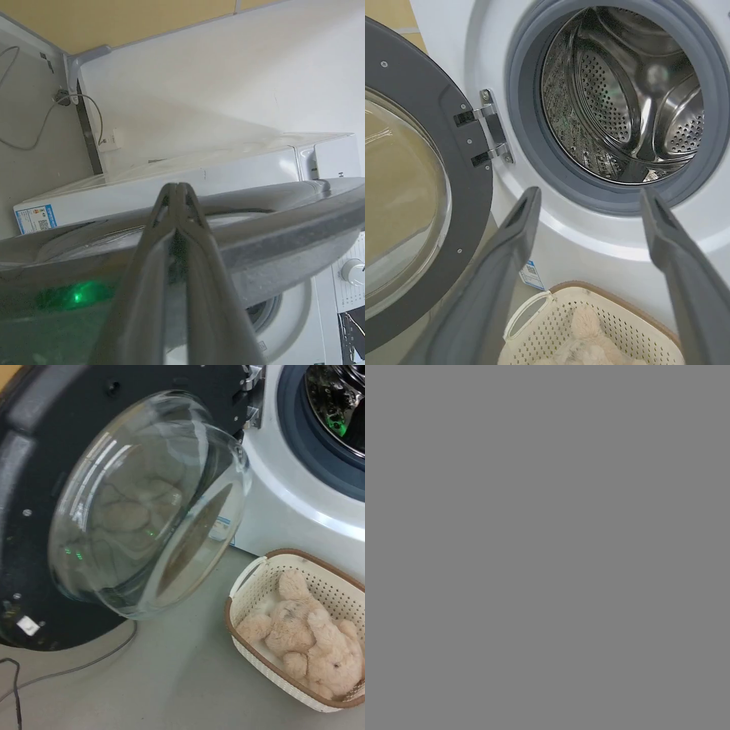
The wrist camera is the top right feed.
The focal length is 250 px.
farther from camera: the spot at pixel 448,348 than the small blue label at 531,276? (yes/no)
no

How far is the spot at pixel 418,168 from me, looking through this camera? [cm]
40.4

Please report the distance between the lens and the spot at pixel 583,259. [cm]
50.0

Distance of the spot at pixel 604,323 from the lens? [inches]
19.5

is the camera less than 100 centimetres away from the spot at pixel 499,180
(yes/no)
yes

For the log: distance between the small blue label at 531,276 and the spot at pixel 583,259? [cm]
22.0

